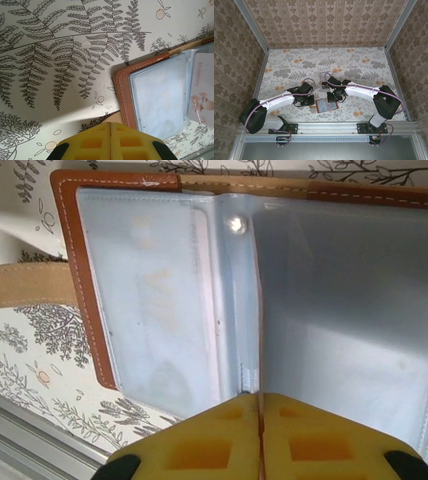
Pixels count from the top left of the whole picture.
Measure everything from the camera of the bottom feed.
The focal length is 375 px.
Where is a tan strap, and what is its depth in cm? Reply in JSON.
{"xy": [29, 284], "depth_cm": 16.3}
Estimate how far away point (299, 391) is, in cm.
13.3
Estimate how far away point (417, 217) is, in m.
0.099
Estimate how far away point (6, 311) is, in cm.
19.9
